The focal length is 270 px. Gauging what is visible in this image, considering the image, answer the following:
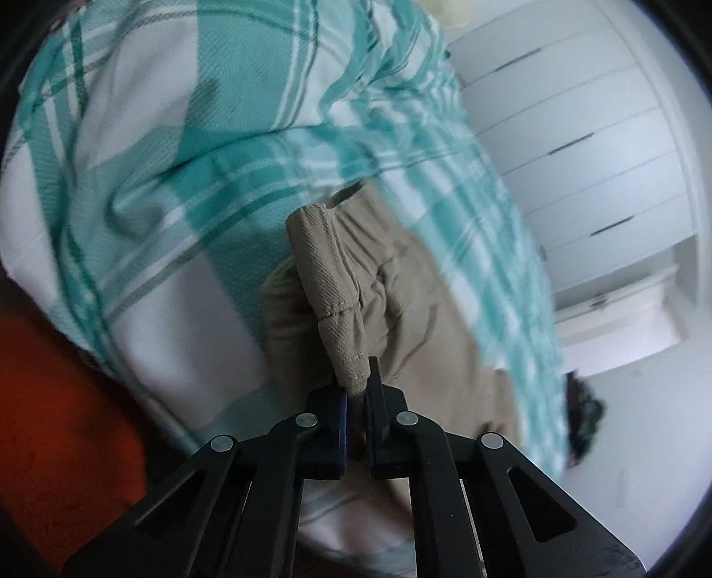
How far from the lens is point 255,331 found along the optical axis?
0.444 feet

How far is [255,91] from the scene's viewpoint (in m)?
0.12

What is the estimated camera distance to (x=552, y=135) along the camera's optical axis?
4.787 ft

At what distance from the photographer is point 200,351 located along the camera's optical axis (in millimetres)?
123

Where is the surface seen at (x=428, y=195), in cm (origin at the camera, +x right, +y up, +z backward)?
(11.9, 15.5, -40.3)

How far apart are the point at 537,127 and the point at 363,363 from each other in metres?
2.41

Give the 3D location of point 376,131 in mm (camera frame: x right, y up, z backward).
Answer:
(36, 244, -361)

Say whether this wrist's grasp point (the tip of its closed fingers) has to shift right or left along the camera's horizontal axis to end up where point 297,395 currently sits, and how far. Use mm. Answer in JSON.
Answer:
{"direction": "left", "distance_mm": 27}

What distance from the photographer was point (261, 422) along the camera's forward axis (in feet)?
0.43

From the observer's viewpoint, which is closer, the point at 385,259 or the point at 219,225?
the point at 219,225

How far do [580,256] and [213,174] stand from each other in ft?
8.92

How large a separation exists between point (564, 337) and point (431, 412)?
356.7cm

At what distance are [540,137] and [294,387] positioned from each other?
2423 millimetres

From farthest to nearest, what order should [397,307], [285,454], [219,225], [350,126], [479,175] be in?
[479,175], [350,126], [397,307], [219,225], [285,454]

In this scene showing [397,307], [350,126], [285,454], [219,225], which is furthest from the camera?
[350,126]

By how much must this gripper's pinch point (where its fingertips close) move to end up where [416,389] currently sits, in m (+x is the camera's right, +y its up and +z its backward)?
(0.047, -0.035, -0.058)

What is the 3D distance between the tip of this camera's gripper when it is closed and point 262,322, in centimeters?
5.1

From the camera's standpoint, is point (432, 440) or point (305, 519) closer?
point (432, 440)

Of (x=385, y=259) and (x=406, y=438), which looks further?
(x=385, y=259)

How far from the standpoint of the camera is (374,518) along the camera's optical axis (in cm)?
14.4

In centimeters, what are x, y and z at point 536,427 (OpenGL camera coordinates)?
(47.1, -34.4, -52.9)

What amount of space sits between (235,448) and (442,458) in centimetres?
5.7

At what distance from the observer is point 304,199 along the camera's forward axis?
0.17m

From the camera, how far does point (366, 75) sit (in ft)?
0.97

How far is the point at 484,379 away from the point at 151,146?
0.37m

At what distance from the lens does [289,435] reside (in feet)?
0.23

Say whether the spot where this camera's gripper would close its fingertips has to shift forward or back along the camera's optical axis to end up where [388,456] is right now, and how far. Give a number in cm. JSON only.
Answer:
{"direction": "back", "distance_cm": 6.2}
